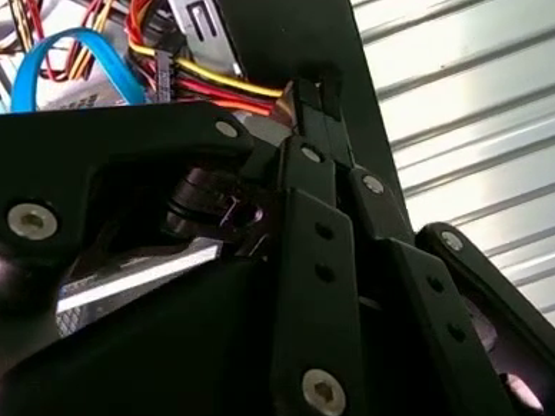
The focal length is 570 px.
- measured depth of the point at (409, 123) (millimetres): 380
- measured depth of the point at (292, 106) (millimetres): 147
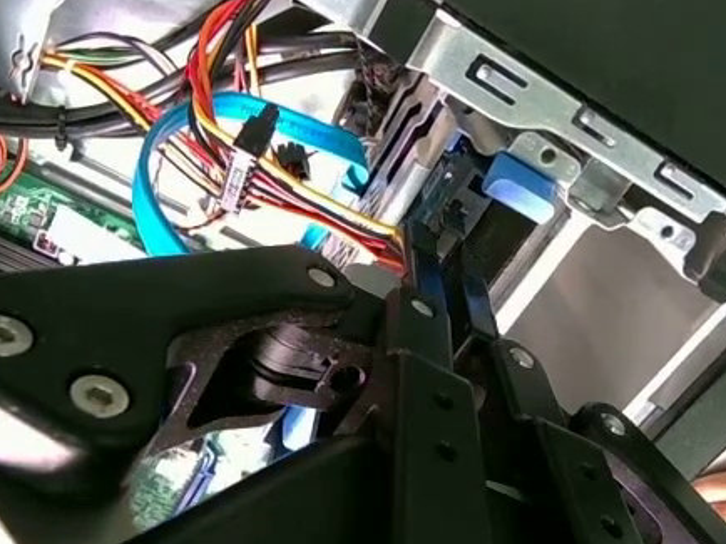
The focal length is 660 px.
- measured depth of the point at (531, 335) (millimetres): 288
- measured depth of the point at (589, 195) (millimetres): 160
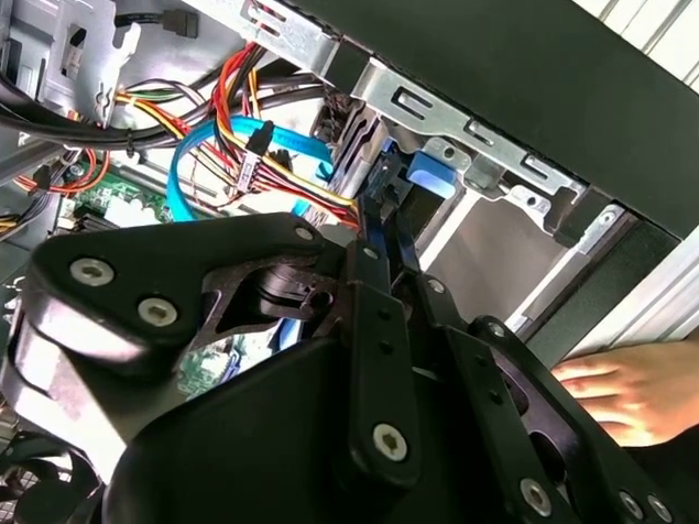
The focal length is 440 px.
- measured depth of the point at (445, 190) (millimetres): 147
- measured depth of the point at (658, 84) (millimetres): 122
